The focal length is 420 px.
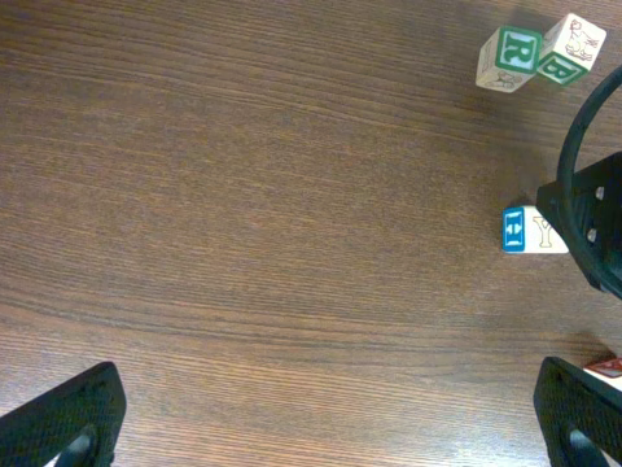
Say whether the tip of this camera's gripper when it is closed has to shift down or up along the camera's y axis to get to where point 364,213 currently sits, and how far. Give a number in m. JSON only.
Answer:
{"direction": "up", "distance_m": 0.048}

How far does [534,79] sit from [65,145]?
0.34 metres

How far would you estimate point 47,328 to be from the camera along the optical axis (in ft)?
0.93

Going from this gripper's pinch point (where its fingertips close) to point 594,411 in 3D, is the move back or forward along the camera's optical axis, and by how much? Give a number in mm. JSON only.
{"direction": "back", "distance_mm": 23}

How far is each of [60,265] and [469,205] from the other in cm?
28.4

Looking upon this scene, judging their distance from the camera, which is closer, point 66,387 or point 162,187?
point 66,387

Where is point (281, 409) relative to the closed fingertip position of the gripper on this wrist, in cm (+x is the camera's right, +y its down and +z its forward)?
(-2.3, 8.4, 18.9)

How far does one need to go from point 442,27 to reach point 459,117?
0.07m

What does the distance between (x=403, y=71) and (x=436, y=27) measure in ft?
0.14

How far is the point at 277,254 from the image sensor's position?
291mm

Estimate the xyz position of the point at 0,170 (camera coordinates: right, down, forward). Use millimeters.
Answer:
(-208, -42, 291)

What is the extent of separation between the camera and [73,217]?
0.29 m

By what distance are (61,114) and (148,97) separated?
5.9cm

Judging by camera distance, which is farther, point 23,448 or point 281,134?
point 281,134

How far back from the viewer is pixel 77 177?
0.29 m

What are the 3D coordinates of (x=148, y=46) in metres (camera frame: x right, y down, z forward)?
(-0.113, -0.131, 0.299)

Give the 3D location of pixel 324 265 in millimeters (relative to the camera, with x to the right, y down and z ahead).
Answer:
(10, 22, 291)

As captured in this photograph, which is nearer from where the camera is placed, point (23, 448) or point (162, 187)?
point (23, 448)

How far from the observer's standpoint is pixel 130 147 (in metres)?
0.29

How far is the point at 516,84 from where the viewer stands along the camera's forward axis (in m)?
0.29

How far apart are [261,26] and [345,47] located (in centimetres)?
6.2

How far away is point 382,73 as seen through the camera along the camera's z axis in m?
0.30

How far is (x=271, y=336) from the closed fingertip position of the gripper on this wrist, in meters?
0.20

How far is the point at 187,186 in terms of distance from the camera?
0.29 meters

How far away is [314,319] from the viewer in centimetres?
28.8
